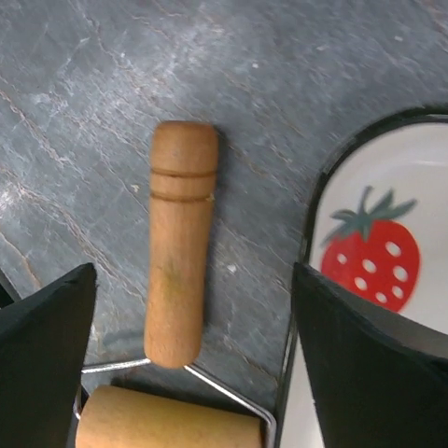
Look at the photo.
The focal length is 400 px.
Query: if the hand moves 10 mm straight ahead, does it still fall short of the turned wooden handle at (182, 244)
True or false?
Result: True
Query: Would the tool's pointing direction hit within 40 mm of the turned wooden handle at (182, 244)? True or false?
Result: True
